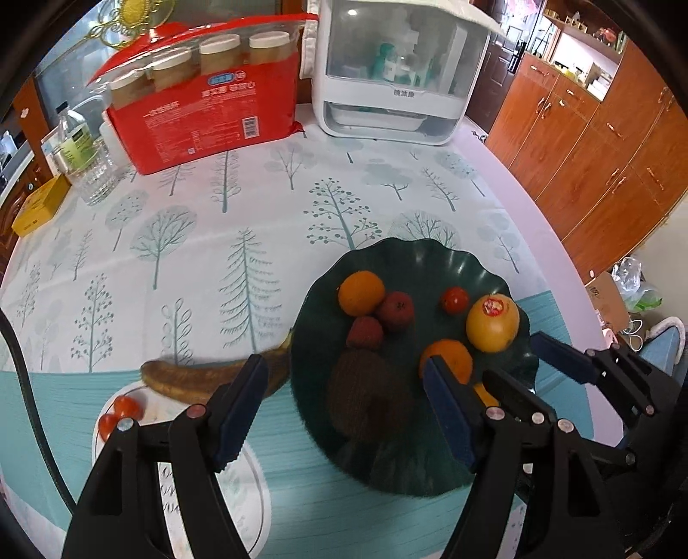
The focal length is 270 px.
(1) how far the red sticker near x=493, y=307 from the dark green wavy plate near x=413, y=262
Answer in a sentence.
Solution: They're about 9.3cm apart.
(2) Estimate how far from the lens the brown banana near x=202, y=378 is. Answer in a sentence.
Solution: The depth is 17.5cm.
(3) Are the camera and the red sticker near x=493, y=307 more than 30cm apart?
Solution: no
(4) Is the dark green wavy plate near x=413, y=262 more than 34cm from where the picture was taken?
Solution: no
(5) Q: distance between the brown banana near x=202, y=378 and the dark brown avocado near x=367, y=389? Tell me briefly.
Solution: About 12.5cm, straight-line.
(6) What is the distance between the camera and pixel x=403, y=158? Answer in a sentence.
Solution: It's 37.8cm away.
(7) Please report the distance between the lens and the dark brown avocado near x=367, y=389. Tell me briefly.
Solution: Around 16.3cm.
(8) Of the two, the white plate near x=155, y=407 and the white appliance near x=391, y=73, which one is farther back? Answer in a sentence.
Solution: The white appliance is further.
